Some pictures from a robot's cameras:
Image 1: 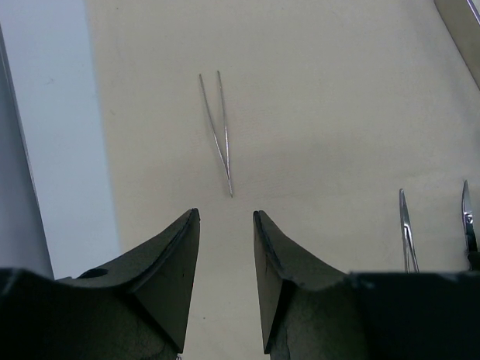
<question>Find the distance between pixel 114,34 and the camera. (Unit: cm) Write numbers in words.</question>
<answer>Thirty-three centimetres.</answer>
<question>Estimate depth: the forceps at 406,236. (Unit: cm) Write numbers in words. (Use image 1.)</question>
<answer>Thirty-five centimetres.</answer>
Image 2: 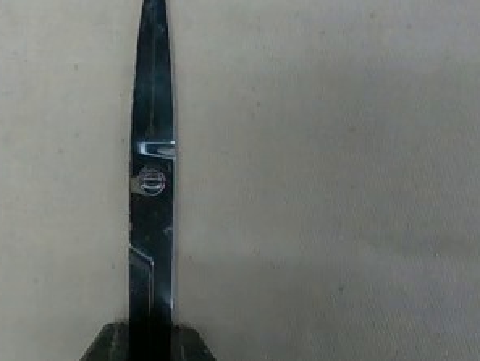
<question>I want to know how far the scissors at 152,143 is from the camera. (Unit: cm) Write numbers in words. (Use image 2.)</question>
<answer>Fourteen centimetres.</answer>
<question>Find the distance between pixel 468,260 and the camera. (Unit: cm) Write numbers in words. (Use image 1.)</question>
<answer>Thirty-five centimetres.</answer>
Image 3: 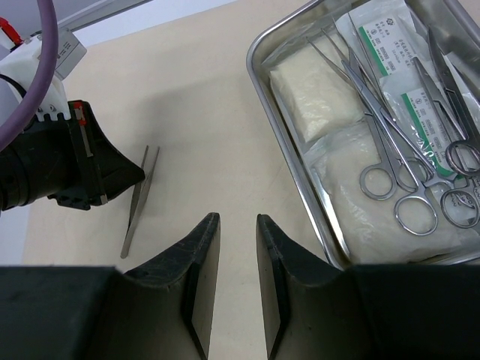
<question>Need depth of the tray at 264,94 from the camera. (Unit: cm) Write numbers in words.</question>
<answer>Twenty-seven centimetres.</answer>
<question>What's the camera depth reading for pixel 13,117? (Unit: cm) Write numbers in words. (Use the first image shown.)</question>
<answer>Thirty-three centimetres.</answer>
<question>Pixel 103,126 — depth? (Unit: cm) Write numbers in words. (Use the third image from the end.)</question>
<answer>Thirty-three centimetres.</answer>
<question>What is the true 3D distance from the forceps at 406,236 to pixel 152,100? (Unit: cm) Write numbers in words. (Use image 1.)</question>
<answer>Thirty-three centimetres.</answer>
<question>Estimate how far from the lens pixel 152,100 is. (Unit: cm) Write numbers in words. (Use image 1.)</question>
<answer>Thirty-three centimetres.</answer>
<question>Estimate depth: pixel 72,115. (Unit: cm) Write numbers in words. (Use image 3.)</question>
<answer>Twenty-five centimetres.</answer>
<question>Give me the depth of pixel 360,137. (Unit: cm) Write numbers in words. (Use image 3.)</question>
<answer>Twenty-five centimetres.</answer>
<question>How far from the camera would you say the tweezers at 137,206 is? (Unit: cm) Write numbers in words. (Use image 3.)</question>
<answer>Thirty-six centimetres.</answer>
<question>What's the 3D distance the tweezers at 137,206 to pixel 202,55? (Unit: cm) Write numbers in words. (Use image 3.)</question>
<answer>Twenty centimetres.</answer>
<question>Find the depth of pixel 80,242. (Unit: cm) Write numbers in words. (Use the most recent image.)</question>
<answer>Thirty-nine centimetres.</answer>
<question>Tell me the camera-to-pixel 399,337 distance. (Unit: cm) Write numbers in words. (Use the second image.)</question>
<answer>Fourteen centimetres.</answer>
